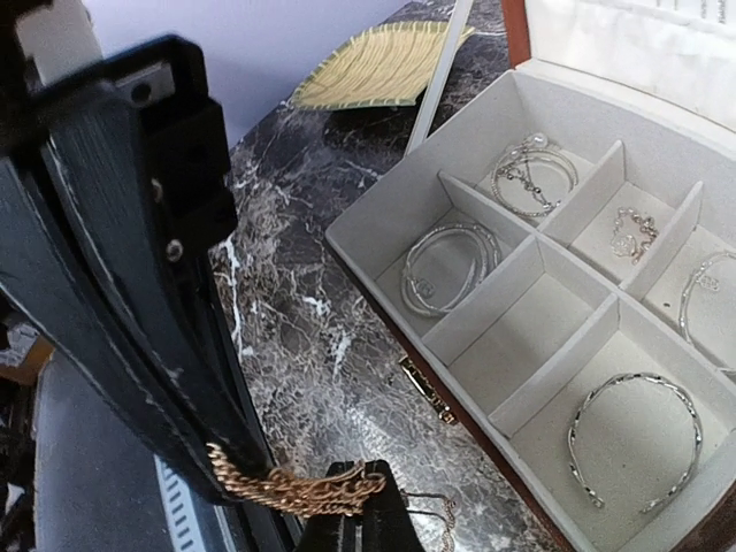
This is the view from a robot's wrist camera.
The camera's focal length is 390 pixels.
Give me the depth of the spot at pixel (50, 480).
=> 15.6 inches
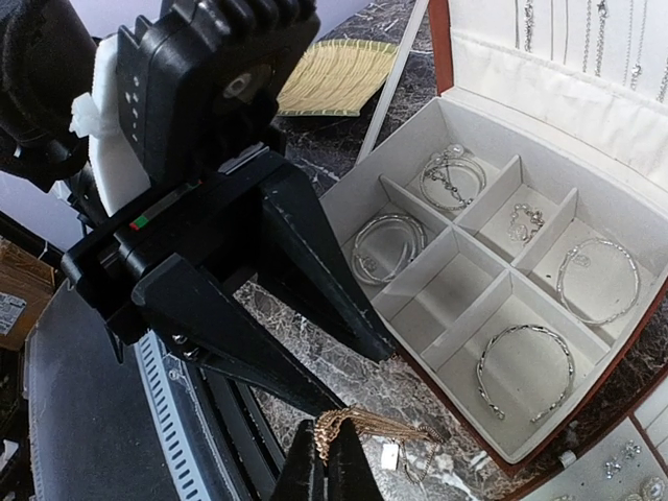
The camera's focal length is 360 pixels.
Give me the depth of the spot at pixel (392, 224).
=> 12.0 inches
